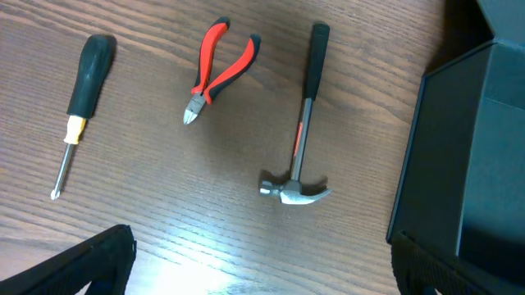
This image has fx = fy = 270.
**Question:** Relative to the gripper, how far over to the left or right is the screwdriver? (in meters)
**Answer:** left: 0.148 metres

**Question:** Work out how far left or right the hammer is from the claw. (in meters)
**Answer:** right: 0.022 metres

**Question:** Estimate the distance between the camera and the screwdriver. (in meters)
**Answer:** 0.234 metres

**Question:** Where is the screwdriver vertically relative to where my hand is pointing, in the wrist camera image? (in meters)
**Answer:** up: 0.043 metres

**Question:** tcp to the hammer along the approach axis, how far
(in meters)
**Answer:** 0.132 metres

